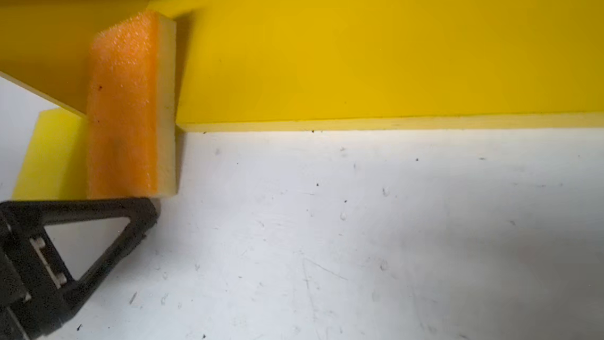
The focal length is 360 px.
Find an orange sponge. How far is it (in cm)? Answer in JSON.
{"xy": [129, 110], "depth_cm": 23.9}
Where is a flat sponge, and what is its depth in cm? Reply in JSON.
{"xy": [52, 148], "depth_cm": 28.6}
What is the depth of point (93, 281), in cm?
20.0
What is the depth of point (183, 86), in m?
0.253
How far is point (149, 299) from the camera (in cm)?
22.9
